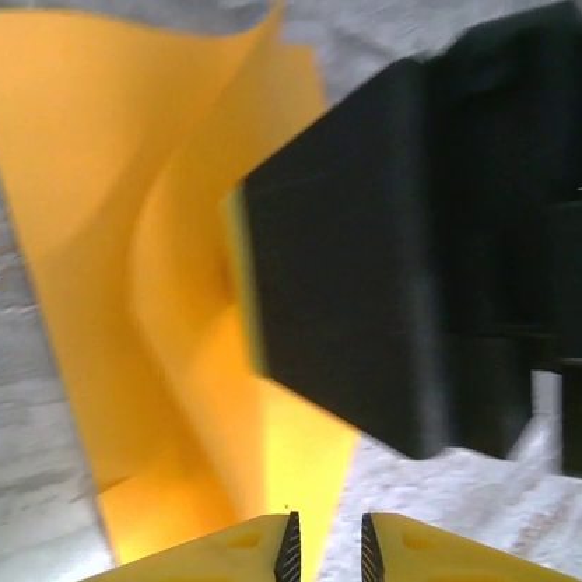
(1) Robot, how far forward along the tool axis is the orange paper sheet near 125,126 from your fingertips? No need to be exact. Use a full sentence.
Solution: Projected onto the approach axis, the distance from the fingertips to the orange paper sheet near 125,126 comes to 7 cm.
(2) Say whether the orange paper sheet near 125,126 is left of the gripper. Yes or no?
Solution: Yes.
